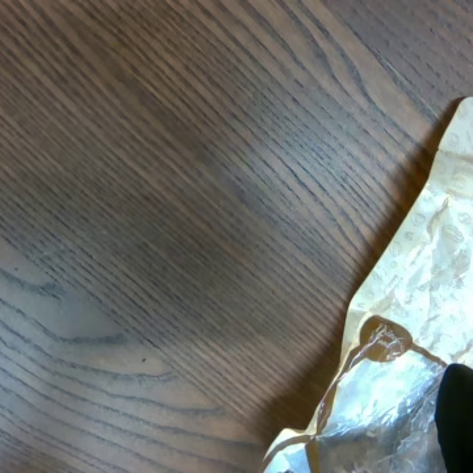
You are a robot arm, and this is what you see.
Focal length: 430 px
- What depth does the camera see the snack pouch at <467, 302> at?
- 0.175 m
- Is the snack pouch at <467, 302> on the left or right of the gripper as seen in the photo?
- Right
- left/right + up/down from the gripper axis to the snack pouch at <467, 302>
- Right 0.110 m / down 0.029 m
